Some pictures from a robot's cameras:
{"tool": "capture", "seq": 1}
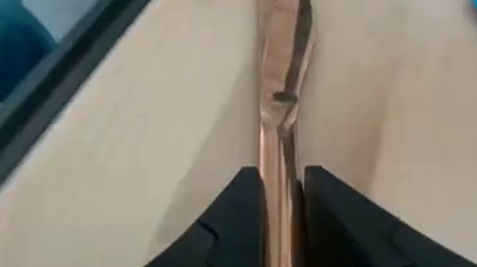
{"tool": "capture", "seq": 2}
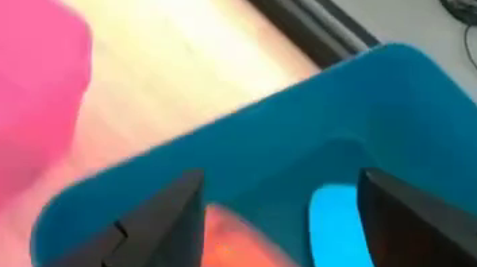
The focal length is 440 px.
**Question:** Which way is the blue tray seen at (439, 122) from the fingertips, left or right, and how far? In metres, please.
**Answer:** For the blue tray seen at (439, 122): 0.092 m to the right.

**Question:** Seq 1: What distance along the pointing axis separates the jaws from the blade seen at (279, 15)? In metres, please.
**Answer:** The blade seen at (279, 15): 0.047 m.

